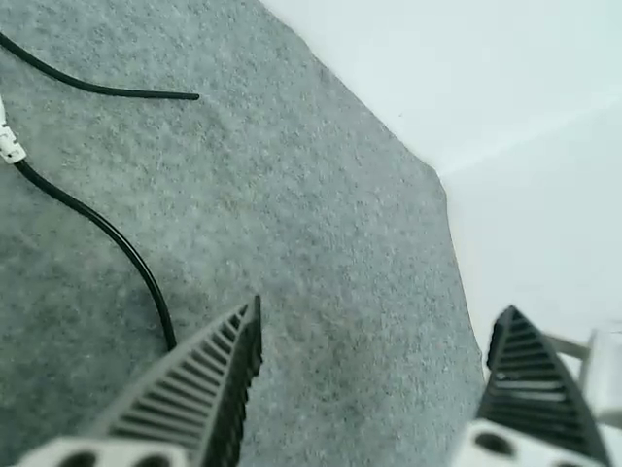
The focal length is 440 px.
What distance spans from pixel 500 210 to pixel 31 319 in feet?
2.152

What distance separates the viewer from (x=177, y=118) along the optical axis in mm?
284

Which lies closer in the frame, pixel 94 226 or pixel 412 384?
pixel 94 226

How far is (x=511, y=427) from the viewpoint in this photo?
0.073m

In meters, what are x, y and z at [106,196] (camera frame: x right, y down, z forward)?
(-0.103, -0.020, 0.223)

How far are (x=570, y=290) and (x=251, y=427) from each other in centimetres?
52.1

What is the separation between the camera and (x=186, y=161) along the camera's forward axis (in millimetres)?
278

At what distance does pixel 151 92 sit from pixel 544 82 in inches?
21.74

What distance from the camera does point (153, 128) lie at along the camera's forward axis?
0.865ft

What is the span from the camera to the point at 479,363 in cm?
63.1

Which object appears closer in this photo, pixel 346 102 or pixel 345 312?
pixel 345 312

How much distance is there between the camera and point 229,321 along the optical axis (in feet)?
0.358

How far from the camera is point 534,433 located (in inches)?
2.88

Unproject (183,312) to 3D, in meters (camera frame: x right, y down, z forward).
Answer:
(-0.068, 0.042, 0.238)

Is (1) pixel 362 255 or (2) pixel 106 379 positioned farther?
(1) pixel 362 255

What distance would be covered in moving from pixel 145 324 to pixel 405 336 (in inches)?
12.22

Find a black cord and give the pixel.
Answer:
(99, 222)

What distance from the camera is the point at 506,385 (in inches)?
3.24
